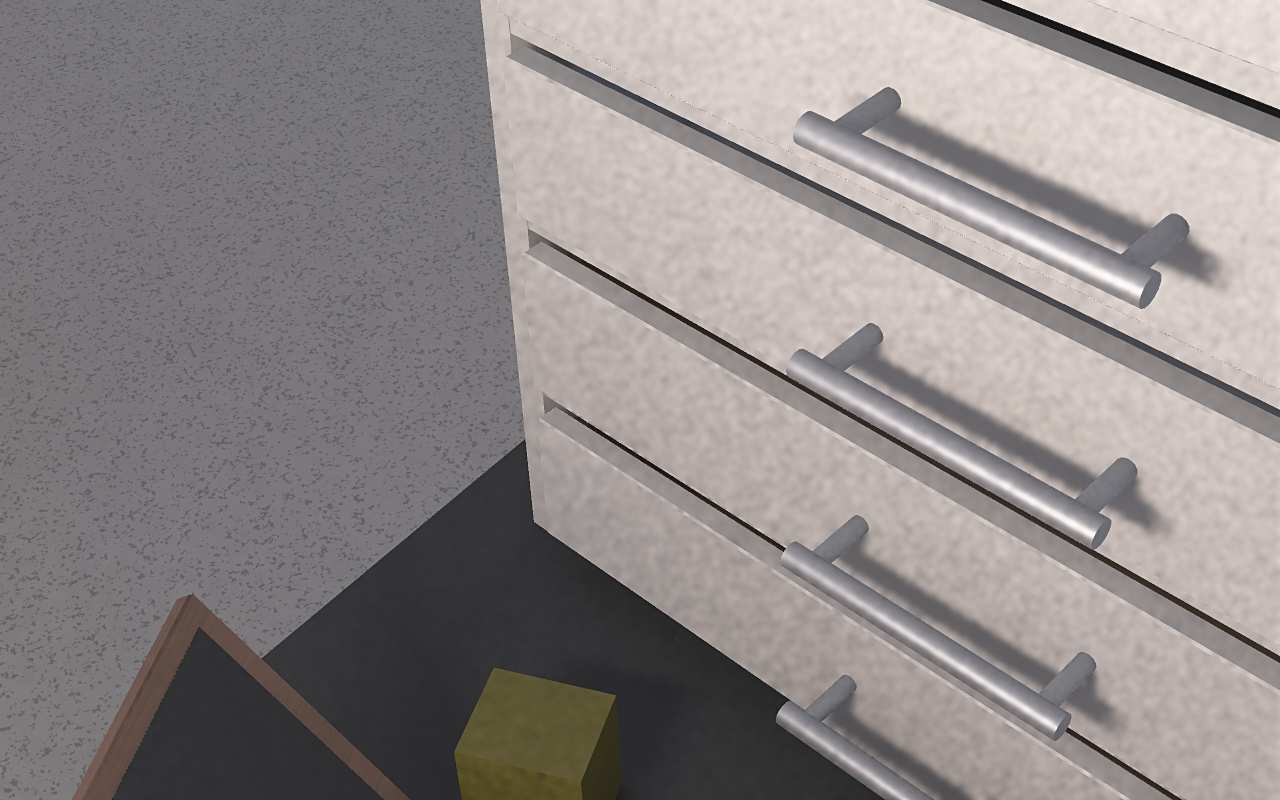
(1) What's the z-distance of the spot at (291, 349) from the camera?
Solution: Approx. 2.370m
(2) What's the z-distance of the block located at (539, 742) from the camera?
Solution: Approx. 0.726m
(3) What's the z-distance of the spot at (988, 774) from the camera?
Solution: Approx. 0.712m
